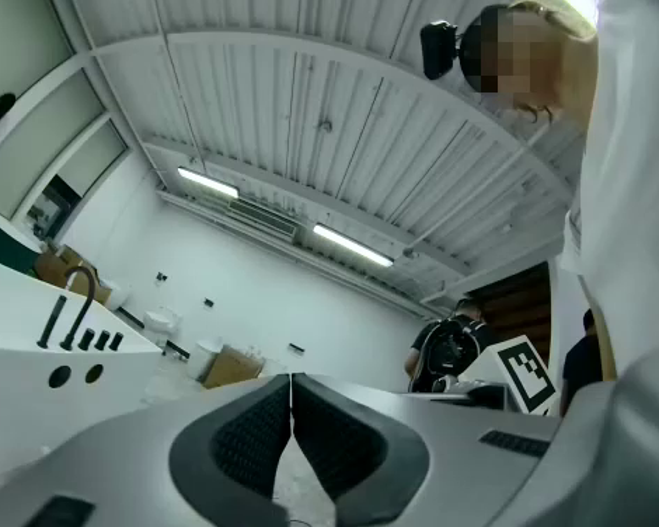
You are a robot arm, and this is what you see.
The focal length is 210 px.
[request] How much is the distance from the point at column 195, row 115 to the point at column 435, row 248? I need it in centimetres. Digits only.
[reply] 367
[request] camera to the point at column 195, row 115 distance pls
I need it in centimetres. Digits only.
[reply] 210
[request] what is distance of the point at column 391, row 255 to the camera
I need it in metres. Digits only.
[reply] 3.43
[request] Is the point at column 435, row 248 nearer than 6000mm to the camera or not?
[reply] yes
